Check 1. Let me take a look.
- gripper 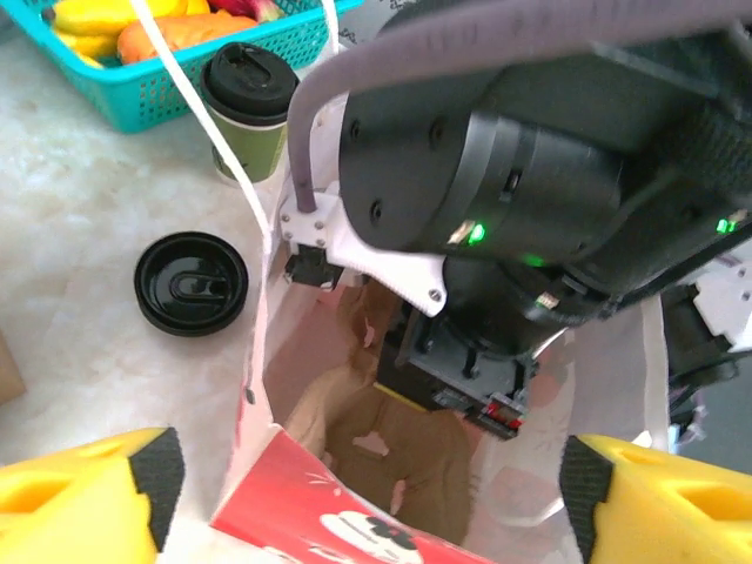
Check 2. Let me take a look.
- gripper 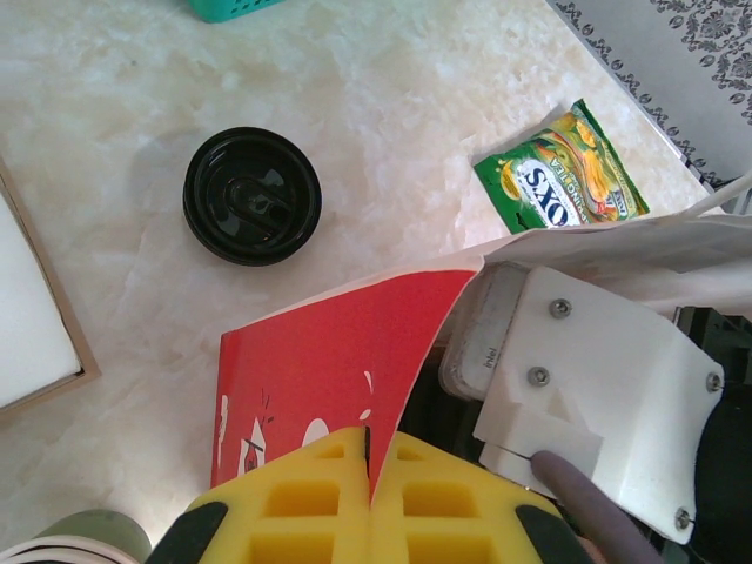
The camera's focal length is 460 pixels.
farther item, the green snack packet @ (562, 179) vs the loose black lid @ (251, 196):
The green snack packet.
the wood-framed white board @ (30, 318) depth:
23.2 cm.
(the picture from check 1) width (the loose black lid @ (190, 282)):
8.9 cm.
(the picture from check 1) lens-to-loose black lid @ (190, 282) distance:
39.5 cm.
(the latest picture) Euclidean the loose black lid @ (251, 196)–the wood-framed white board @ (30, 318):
14.8 cm.
